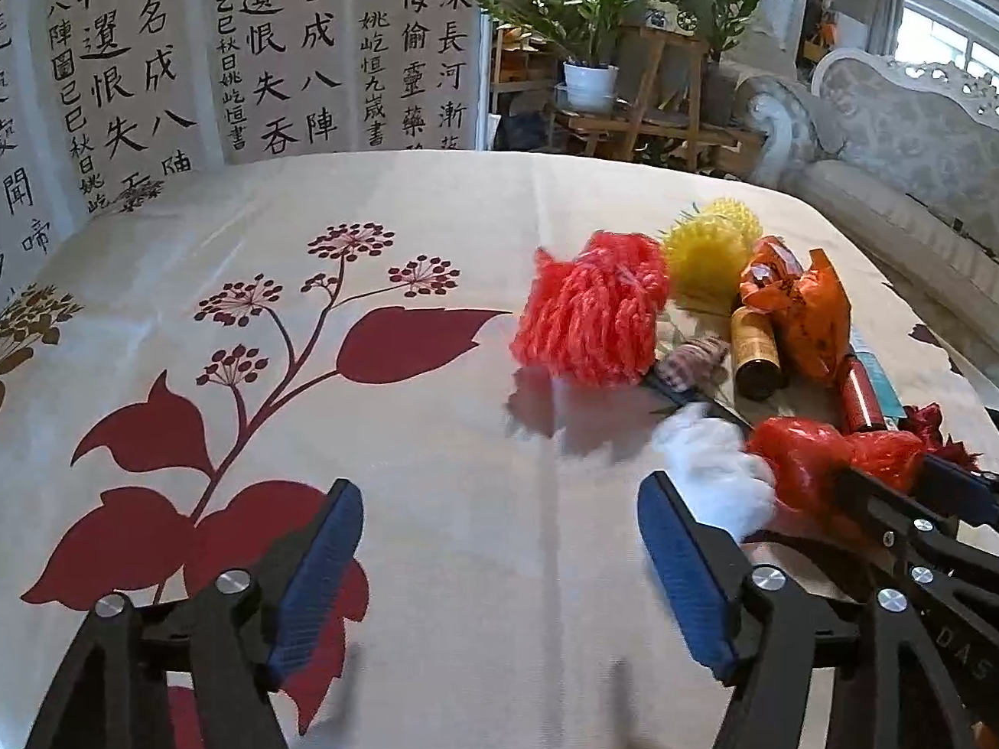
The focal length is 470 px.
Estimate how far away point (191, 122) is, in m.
0.631
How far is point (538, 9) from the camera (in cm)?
100.0
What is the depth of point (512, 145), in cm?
140.7
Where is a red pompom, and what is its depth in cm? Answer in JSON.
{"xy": [592, 310], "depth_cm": 17.9}
